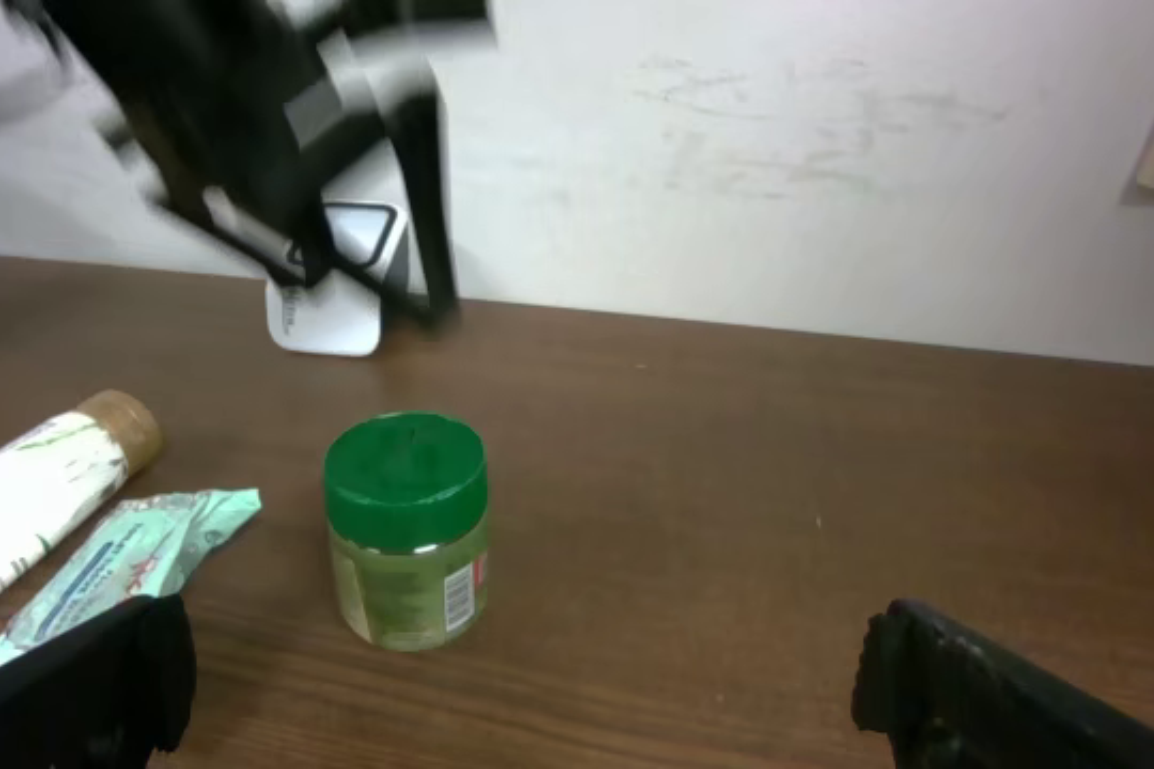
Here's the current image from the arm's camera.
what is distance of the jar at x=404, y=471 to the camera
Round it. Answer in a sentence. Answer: From the lens, the jar at x=404, y=471 is about 27 cm away.
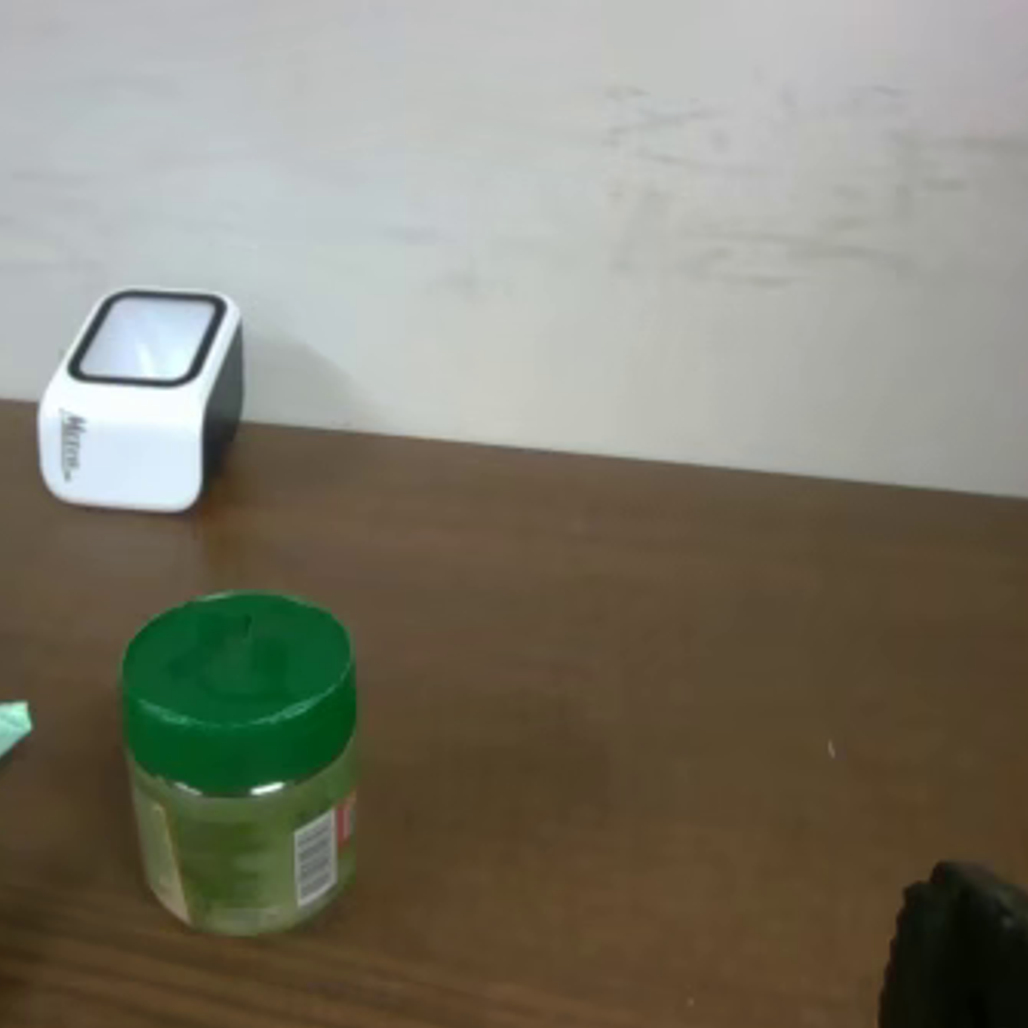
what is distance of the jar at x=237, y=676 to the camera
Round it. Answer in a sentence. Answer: From the lens, the jar at x=237, y=676 is about 28 cm away.
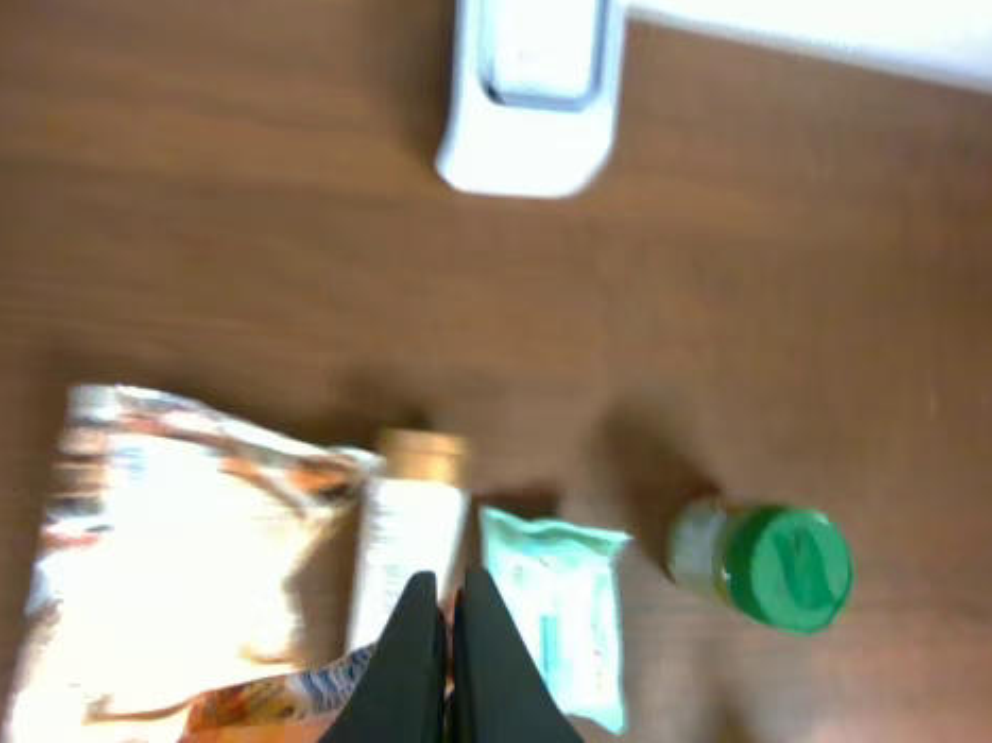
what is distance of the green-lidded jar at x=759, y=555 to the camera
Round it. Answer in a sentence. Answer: From the lens, the green-lidded jar at x=759, y=555 is about 36 cm away.
